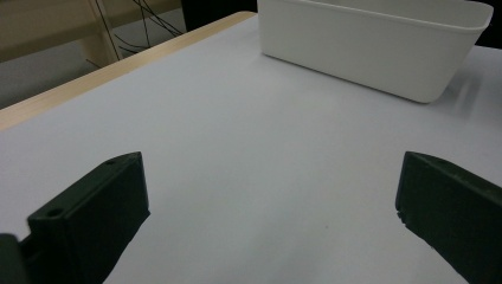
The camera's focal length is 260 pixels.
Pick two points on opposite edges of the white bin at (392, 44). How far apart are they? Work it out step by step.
Actual span ≈ 25.8 cm
Edges: (263, 51), (468, 51)
Span in pixels = 468 - 263 = 205 px
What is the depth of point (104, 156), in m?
0.262
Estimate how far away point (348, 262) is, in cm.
18.2
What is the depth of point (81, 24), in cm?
137.5
